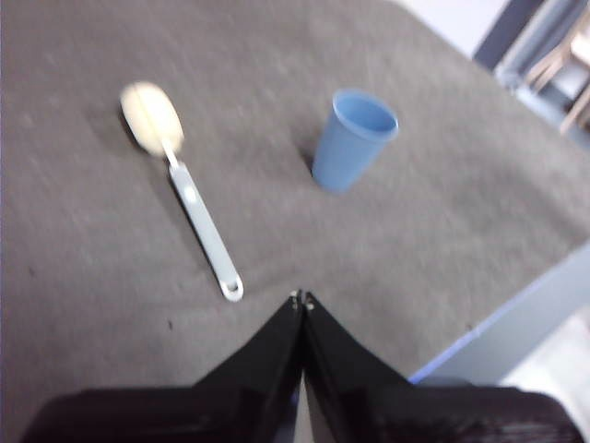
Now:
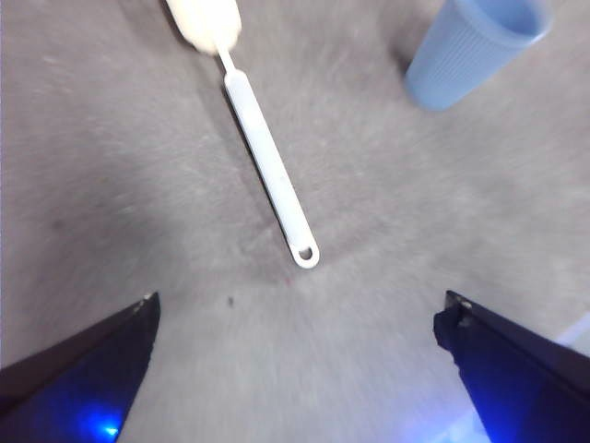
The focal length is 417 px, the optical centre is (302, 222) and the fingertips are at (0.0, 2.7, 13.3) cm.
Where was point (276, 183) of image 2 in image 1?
[209, 241]
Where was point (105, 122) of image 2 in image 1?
[75, 201]
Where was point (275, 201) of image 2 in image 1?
[208, 253]
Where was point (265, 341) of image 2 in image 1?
[198, 352]
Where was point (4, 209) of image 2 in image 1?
out of view
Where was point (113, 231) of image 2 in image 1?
[76, 276]
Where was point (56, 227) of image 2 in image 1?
[32, 274]
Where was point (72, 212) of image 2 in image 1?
[45, 263]
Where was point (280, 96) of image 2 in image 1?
[214, 183]
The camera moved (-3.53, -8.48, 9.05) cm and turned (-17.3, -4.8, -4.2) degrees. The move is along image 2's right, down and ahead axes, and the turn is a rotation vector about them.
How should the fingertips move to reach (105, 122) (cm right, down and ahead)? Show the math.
Match in image 1: (75, 201)
Lens distortion: small
Corrected for the turn = (75, 201) rotated by (17.3, 4.8, 4.2) degrees = (112, 56)
Shift in y = 56 - 122 = -66 px
Pixels from centre = 56 - 222 = -166 px
Depth = (focal length * move down - pixels from centre * move ahead) / shift = (417 * (-8.48) - (-166) * 9.05) / (-66) = (-3536.16 - (-1502.3)) / (-66) = -2033.86 / (-66) = 30.8 cm
Right of the camera ~ -14.4 cm
Down from the camera ~ -7.3 cm
From the fingertips = (right, down, depth) - fingertips = (-14.4, -7.3, 30.8) - (0.0, 2.7, 13.3) = (-14.4, -10.0, 17.5) cm
Would the fingertips close on that exact spot? no
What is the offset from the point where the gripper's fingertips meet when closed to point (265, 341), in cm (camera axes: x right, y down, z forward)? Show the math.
Match in image 1: (198, 352)
Lens distortion: small
Corrected for the turn = (198, 352) rotated by (17.3, 4.8, 4.2) degrees = (234, 215)
Shift in y = 215 - 341 = -126 px
Pixels from centre = 215 - 222 = -7 px
Depth = (focal length * move down - pixels from centre * move ahead) / shift = (417 * (-8.48) - (-7) * 9.05) / (-126) = (-3536.16 - (-63.35)) / (-126) = -3472.81 / (-126) = 27.6 cm
Right of the camera = (x - centre x) * depth / focal length = (265 - 302) * 27.6 / 417 = -2.4 cm
Down from the camera = (y - centre y) * depth / focal length = (341 - 222) * 27.6 / 417 = 7.9 cm
From the fingertips = (right, down, depth) - fingertips = (-2.4, 7.9, 27.6) - (0.0, 2.7, 13.3) = (-2.4, 5.2, 14.3) cm
Would the fingertips close on that exact spot? no
